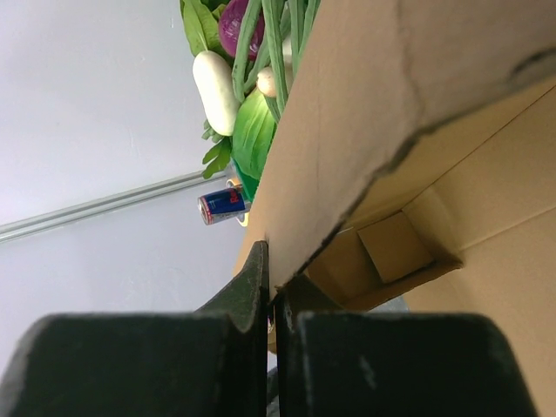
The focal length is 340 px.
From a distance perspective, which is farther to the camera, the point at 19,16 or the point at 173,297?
the point at 173,297

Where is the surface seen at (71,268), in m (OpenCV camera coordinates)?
(-0.479, 0.140, 0.783)

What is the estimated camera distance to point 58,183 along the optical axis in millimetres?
726

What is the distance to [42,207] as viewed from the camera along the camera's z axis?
78.0cm

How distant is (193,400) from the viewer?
0.096 feet

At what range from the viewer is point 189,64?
0.59 metres

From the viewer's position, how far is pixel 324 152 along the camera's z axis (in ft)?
0.28

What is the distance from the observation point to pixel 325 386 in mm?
30

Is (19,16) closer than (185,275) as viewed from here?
Yes

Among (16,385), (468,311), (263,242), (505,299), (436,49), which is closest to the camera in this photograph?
(16,385)

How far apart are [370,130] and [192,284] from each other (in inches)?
32.40

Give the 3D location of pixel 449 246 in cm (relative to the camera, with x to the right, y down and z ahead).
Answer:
(14.7, 3.3, 29.1)

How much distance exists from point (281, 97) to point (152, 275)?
642 mm

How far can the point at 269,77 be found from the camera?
1.080ft

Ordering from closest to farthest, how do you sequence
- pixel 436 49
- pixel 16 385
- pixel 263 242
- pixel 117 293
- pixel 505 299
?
pixel 16 385 → pixel 436 49 → pixel 263 242 → pixel 505 299 → pixel 117 293

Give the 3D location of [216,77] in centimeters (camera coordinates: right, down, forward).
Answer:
(-7.7, -16.5, 42.6)

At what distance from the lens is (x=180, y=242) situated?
0.86 meters

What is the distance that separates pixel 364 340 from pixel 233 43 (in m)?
0.40

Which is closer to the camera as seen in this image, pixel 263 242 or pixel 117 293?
pixel 263 242

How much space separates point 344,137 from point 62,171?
0.78 m

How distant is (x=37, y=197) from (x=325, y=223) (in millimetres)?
853

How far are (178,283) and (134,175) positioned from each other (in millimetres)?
282

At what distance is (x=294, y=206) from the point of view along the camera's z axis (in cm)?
10.4
